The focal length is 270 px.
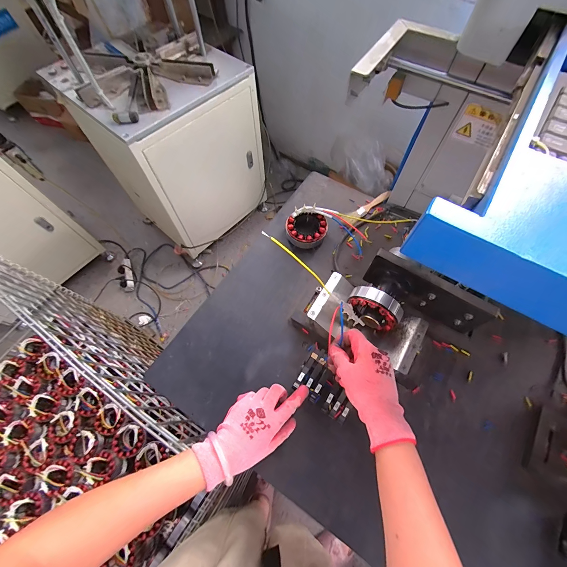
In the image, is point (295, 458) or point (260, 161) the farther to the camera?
point (260, 161)

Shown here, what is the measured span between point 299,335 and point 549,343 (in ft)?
1.507

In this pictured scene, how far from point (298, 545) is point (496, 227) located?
34.50 inches

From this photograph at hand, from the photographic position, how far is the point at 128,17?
43.66 inches

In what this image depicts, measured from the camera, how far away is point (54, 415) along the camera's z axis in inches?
32.24

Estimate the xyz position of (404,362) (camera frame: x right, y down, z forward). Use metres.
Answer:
(0.189, 0.124, 0.430)

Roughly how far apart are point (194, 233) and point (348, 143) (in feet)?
2.631

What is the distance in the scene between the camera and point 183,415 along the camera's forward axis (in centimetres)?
46.6

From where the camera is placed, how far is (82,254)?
4.524ft

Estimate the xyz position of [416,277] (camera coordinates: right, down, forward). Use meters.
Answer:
(0.211, -0.009, 0.435)

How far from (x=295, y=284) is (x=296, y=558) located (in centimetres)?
64.4

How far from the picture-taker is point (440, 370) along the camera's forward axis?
0.484m

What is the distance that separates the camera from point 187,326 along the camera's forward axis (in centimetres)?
52.9

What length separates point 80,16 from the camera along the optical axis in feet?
5.225

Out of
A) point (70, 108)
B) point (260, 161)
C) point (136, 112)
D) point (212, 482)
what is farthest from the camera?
point (260, 161)

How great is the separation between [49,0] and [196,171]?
53.7 cm

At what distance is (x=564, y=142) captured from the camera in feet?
0.752

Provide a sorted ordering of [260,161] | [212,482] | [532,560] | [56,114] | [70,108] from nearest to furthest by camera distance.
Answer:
[212,482], [532,560], [70,108], [260,161], [56,114]

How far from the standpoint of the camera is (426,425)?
0.451m

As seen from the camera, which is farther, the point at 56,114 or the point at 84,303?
the point at 56,114

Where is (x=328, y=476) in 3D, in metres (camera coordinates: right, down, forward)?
(0.069, 0.297, 0.422)

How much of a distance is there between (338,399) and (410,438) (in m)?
0.163

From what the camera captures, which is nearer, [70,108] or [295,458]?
[295,458]
